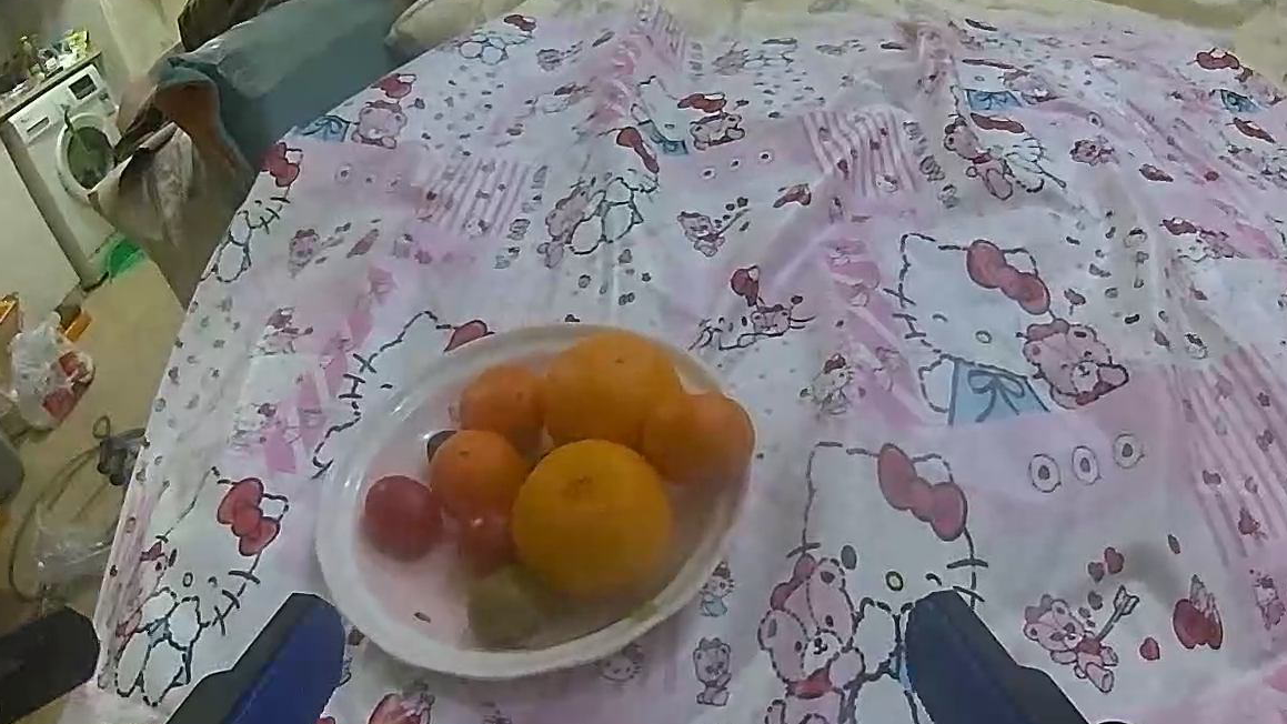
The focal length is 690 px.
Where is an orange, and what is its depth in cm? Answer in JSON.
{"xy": [592, 520], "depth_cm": 24.2}
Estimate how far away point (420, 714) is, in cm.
23.8
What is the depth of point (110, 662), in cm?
25.9
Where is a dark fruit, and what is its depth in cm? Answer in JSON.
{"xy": [401, 515], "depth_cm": 29.2}
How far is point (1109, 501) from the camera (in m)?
0.235
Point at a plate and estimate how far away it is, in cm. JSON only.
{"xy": [406, 605], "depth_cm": 27.4}
